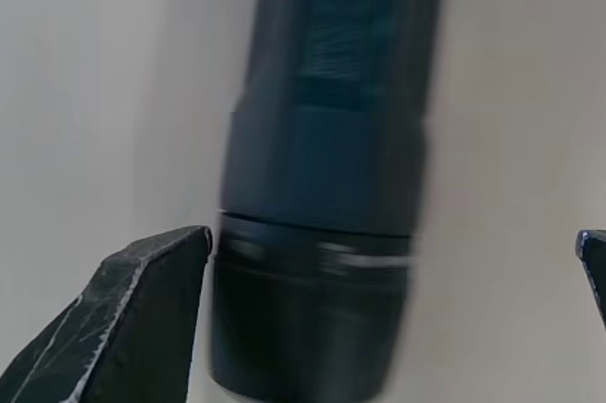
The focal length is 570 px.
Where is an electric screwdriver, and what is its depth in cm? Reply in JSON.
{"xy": [325, 149], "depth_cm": 8.8}
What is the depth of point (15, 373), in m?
0.061
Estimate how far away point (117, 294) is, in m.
0.069
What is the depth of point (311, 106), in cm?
8.8
